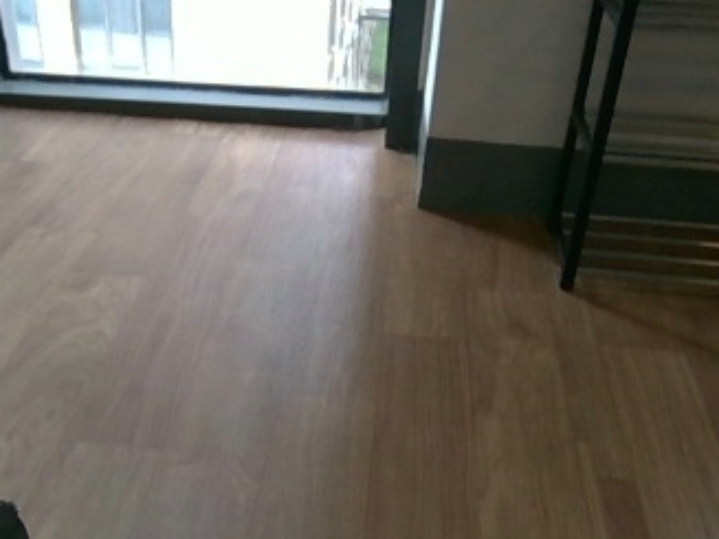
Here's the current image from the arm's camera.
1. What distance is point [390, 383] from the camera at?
About 93.1 centimeters from the camera.
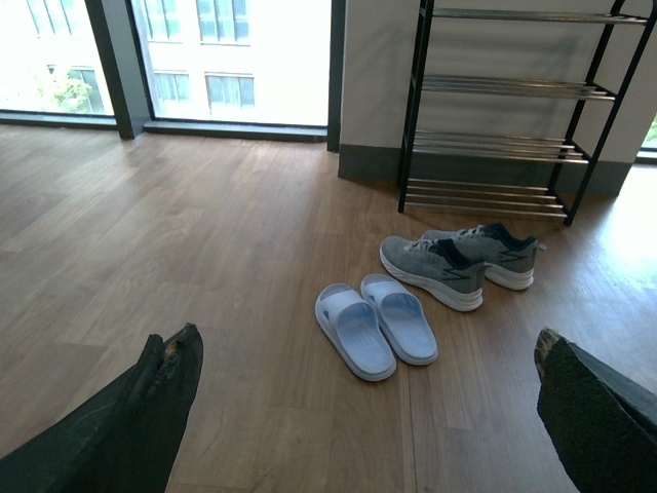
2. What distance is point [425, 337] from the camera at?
About 72.3 centimeters from the camera.
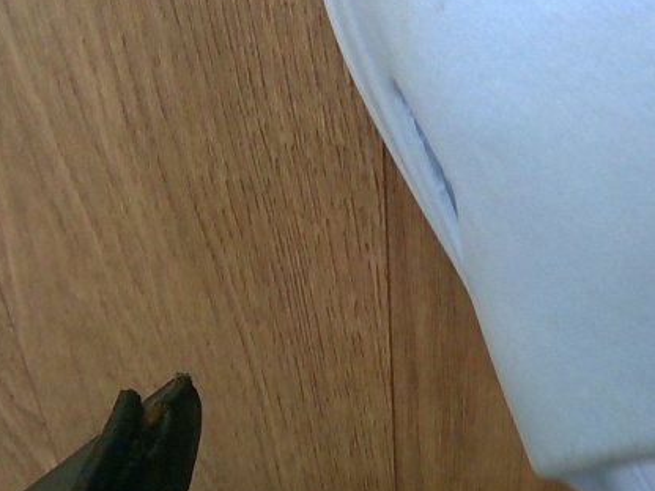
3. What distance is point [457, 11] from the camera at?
About 6.7 centimeters from the camera.
